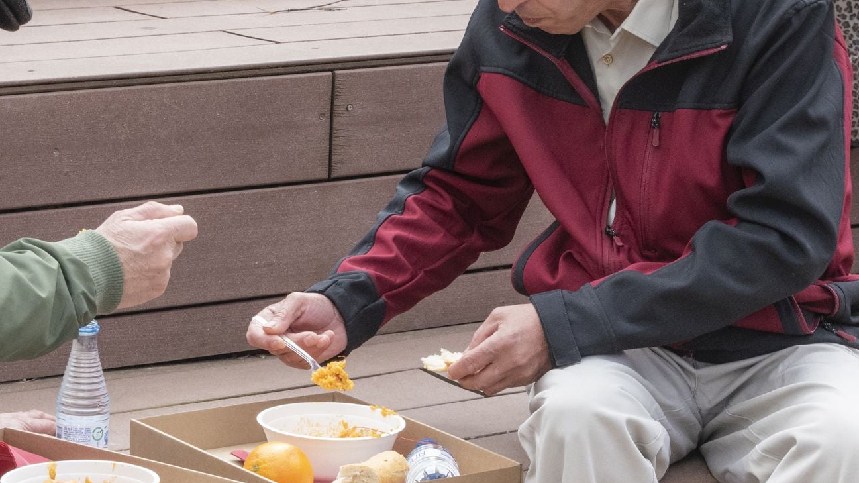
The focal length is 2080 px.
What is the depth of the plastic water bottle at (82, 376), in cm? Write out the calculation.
Endpoints: (90, 321), (90, 445)
Physical span ≈ 17.0 cm
Span in pixels = 445 - 321 = 124 px
Depth = focal length × physical span / span in pixels = 2080 × 17.0 / 124 = 285.2 cm
